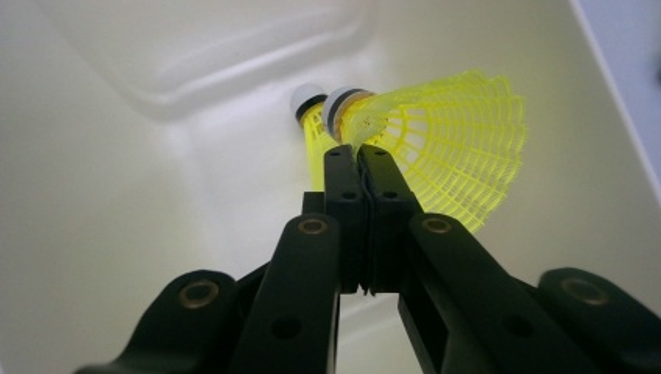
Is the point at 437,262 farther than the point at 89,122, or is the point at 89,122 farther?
the point at 89,122

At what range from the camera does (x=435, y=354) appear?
6.9 centimetres

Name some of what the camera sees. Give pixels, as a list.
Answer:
- yellow plastic shuttlecock [435,147]

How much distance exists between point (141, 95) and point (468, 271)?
0.246m

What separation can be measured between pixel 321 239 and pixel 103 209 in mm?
217

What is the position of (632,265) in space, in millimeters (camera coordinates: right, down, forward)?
(221, 57, 246)

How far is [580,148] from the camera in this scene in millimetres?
250

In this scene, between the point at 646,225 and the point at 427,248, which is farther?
the point at 646,225

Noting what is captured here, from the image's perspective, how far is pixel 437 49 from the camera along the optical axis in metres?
0.251

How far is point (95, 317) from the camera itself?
0.224m

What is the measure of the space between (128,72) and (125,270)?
0.137 meters

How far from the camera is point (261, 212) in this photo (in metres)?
0.235

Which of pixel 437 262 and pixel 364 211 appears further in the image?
pixel 364 211

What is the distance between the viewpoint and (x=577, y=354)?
0.048 metres

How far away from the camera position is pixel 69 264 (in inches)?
8.94

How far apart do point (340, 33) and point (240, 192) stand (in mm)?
135

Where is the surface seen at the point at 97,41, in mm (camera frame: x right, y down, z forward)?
(-166, -104, 239)

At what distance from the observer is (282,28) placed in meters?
0.242
